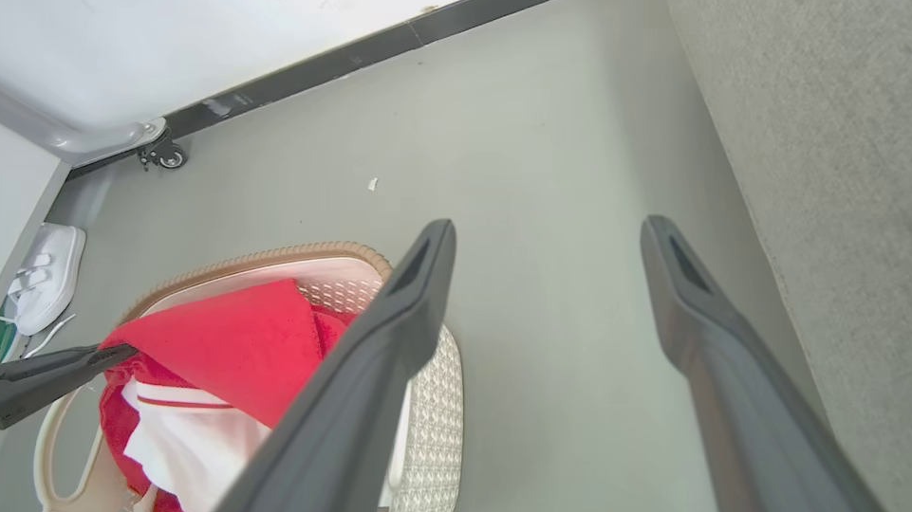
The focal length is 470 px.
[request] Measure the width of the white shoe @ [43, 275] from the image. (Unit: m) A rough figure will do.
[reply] Around 0.08 metres
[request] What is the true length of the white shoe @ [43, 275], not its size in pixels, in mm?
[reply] Around 170 millimetres
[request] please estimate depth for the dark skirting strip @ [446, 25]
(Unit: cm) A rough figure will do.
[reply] Around 65 centimetres
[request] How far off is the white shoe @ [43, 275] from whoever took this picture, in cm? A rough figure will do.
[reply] Around 64 centimetres
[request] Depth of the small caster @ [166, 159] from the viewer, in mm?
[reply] Around 710 millimetres
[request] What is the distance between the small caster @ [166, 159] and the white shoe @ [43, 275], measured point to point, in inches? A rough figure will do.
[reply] Around 9 inches
